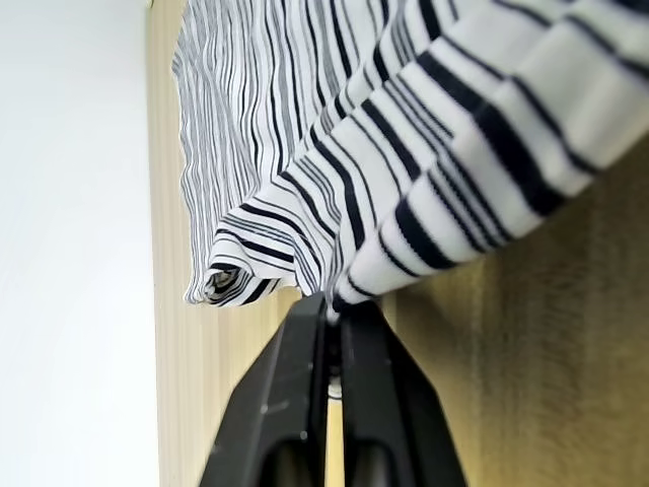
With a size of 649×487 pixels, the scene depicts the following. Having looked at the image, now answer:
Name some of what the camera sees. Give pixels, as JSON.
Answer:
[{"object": "black-and-white striped fabric T-shirt", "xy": [407, 151]}]

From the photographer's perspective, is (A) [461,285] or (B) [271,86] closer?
(A) [461,285]

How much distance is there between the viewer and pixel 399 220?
0.07m

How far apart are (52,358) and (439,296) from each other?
2.313 ft

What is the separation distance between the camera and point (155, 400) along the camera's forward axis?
23.63 inches

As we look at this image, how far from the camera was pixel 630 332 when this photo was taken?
6.2 centimetres

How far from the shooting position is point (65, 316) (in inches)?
21.85

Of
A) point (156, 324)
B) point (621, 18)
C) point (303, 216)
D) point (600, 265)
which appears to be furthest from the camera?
point (156, 324)

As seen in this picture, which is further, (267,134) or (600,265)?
(267,134)

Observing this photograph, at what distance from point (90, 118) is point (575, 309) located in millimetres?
799

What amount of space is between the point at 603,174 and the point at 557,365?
44 mm

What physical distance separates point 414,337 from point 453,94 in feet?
0.23

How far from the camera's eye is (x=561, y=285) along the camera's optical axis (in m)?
0.07

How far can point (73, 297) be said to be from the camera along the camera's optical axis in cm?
56.5

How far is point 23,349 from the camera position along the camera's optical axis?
0.51 m

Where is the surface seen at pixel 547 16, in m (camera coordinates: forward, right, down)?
(0.073, 0.052, -0.060)

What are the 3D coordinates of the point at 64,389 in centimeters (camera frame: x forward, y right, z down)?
(54.4, -47.5, 22.3)

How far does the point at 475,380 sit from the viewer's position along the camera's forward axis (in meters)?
0.09
